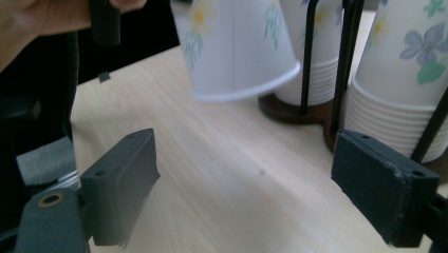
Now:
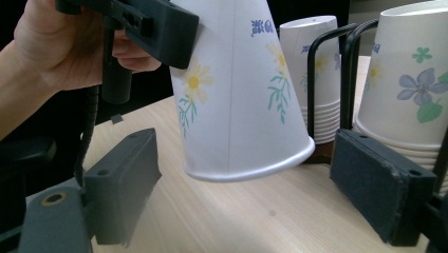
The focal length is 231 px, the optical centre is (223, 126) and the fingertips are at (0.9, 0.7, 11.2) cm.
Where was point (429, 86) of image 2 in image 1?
[436, 45]
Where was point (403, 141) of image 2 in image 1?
[399, 103]
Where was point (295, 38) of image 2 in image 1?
out of view
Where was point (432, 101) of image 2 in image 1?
[436, 61]
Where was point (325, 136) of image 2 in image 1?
[320, 97]
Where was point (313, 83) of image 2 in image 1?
[311, 40]
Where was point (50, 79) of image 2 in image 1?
[26, 22]
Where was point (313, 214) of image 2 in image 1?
[301, 173]
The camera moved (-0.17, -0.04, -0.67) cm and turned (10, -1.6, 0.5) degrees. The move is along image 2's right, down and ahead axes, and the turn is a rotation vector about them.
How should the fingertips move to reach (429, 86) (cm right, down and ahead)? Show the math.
Same point in image 1: (436, 45)
Lens distortion: small
Without the rotation = (436, 45) rotated by (-10, 1.6, -0.5) degrees = (438, 85)
Parallax in x = 438 - 429 = 9 px, too small to triangulate
Depth ≈ 13.3 cm
Right of the camera = (x - centre x) · depth / focal length = (429 - 223) · 13.3 / 231 = 11.9 cm
Down from the camera = (y - centre y) · depth / focal length = (86 - 126) · 13.3 / 231 = -2.3 cm
Offset = (right, down, depth) - fingertips = (11.9, -2.3, 13.3) - (0.9, 0.7, 11.2) = (11.0, -3.0, 2.1) cm
Between the fingers? no
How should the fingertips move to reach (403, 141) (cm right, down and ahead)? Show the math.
Same point in image 1: (399, 103)
Lens distortion: small
Without the rotation = (399, 103) rotated by (-10, 1.6, -0.5) degrees = (409, 142)
Parallax in x = 409 - 403 = 6 px, too small to triangulate
Depth ≈ 15.1 cm
Right of the camera = (x - centre x) · depth / focal length = (403 - 223) · 15.1 / 231 = 11.8 cm
Down from the camera = (y - centre y) · depth / focal length = (141 - 126) · 15.1 / 231 = 1.0 cm
Offset = (right, down, depth) - fingertips = (11.8, 1.0, 15.1) - (0.9, 0.7, 11.2) = (10.9, 0.3, 3.9) cm
Between the fingers? no
